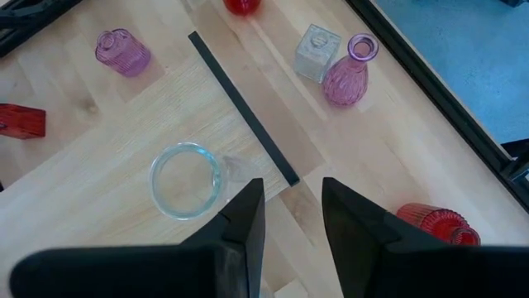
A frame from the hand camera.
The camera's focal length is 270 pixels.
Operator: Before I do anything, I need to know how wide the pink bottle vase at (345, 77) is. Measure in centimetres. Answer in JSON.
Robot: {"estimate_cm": 5.1}
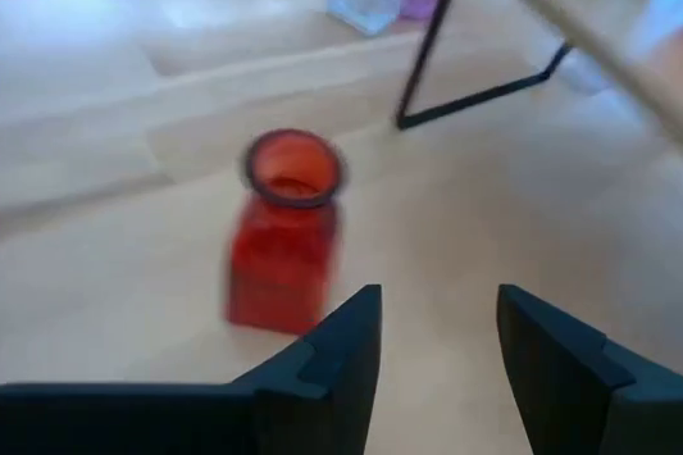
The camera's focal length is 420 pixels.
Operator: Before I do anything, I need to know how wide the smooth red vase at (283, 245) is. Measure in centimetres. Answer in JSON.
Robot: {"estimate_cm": 4.3}
